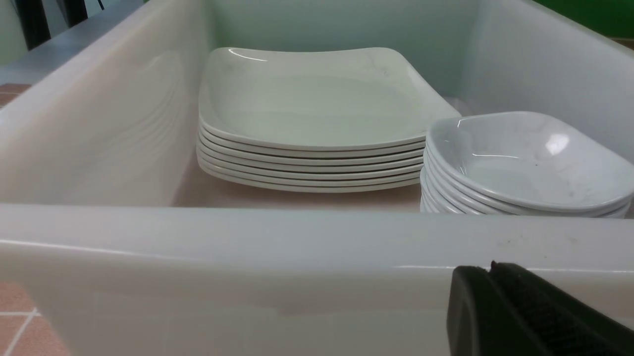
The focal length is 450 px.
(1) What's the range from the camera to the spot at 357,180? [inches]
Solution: 15.2
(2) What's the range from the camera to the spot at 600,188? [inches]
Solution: 11.7
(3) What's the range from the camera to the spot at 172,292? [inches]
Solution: 5.8
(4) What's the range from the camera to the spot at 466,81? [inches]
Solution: 23.4
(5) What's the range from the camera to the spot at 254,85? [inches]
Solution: 19.8
